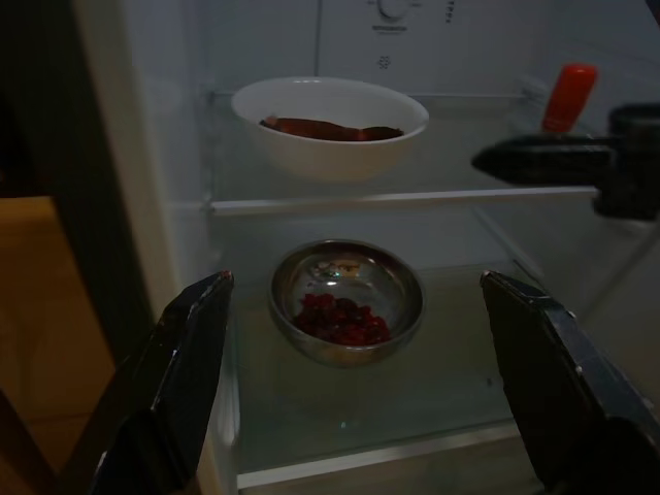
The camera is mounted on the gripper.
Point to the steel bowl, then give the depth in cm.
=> 347,300, 48.5 cm
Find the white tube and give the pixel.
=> The camera can't see the white tube from here.
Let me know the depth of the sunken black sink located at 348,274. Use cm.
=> No sunken black sink in view, so I can't say.
